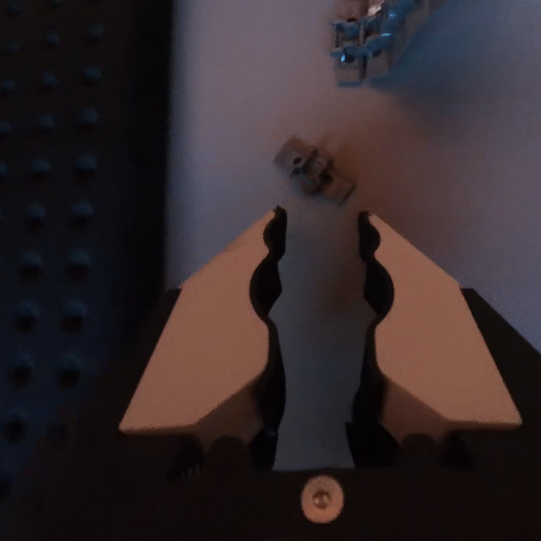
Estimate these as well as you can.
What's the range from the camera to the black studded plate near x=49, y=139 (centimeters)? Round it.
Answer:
18cm
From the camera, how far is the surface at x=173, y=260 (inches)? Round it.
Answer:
7in
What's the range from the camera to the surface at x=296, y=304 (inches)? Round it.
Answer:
6in
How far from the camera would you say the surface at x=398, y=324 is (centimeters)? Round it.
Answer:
8cm
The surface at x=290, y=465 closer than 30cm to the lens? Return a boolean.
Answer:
true
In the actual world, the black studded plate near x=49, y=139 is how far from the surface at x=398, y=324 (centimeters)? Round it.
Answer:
18cm
